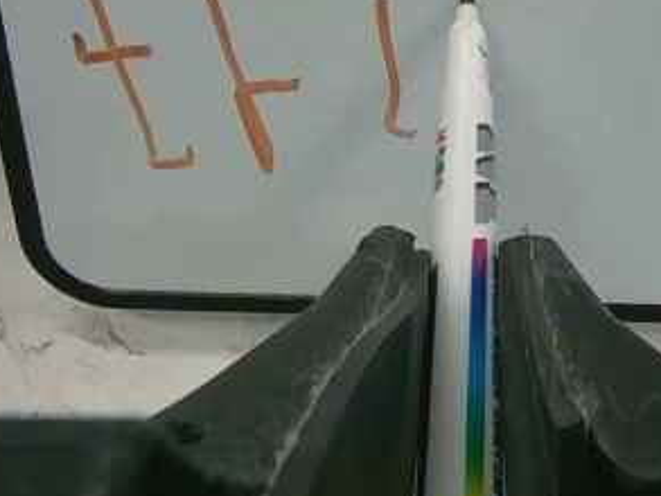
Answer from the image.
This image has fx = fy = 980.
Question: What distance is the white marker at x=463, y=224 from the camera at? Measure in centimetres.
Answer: approx. 14.7 cm

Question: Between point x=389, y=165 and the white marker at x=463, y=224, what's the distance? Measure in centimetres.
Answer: approx. 7.8 cm

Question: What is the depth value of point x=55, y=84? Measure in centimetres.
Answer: approx. 21.7 cm

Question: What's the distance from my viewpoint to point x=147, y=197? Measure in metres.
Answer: approx. 0.235 m

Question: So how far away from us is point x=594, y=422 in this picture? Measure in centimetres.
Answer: approx. 7.5 cm

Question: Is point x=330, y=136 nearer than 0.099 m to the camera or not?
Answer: nope

